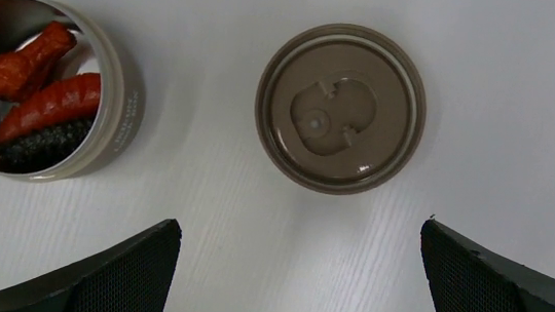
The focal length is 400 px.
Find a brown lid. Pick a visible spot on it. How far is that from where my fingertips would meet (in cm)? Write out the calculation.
Where the fingertips would meet: pixel (297, 229), depth ~ 14.9 cm
Brown lid: pixel (340, 109), depth ~ 28.8 cm
Forward = object depth - fingertip depth = 28.8 - 14.9 = 13.9 cm
Right of the fingertips ~ 2.8 cm
Down from the fingertips ~ -6.7 cm
Straight-line distance = sqrt(forward**2 + right**2 + down**2) = sqrt(13.9**2 + 2.8**2 + (-6.7)**2) = 15.7 cm
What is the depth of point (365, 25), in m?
0.291
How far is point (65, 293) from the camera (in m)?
0.082
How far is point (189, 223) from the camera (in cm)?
29.7
